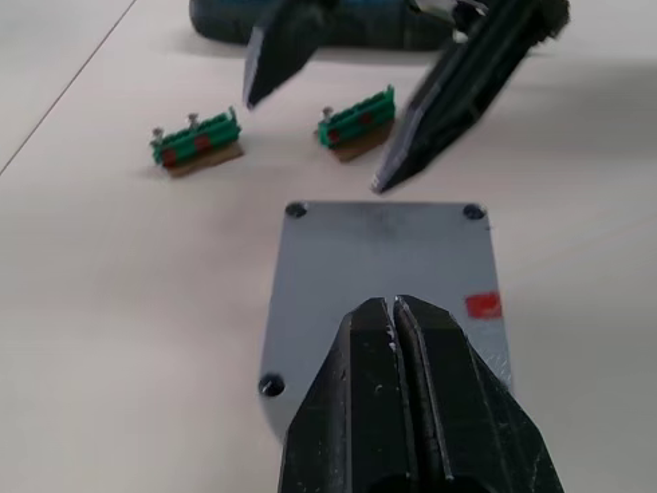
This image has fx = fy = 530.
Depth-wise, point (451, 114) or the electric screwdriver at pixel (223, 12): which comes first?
Point (451, 114).

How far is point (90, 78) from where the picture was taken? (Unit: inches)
14 in.

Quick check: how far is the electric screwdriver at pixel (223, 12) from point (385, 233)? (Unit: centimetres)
24 cm.

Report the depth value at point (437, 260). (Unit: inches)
7 in.

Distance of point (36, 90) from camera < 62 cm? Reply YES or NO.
YES.

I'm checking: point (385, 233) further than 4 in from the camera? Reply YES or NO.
YES.

